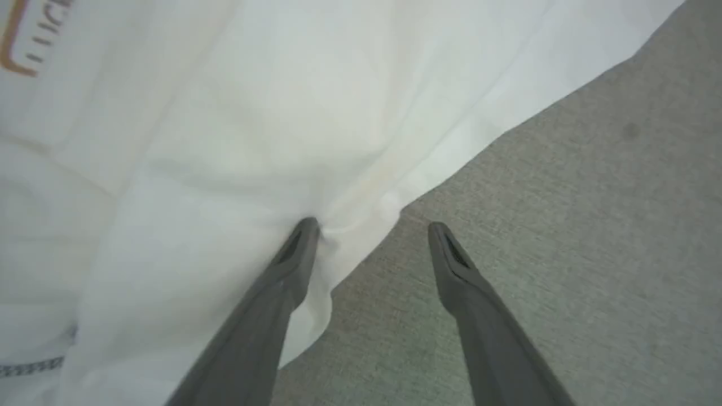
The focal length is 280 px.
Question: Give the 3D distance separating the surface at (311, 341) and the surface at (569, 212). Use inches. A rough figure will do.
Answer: 4

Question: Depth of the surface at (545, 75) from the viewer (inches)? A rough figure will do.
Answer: 4

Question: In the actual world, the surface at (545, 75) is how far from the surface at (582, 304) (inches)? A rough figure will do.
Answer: 4

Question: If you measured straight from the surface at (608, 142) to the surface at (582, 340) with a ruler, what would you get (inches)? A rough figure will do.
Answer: 3

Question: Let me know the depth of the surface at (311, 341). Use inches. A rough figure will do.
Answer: 4

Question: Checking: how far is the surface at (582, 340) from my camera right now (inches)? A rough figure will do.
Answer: 4

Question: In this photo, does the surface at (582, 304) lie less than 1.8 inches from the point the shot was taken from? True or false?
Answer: False

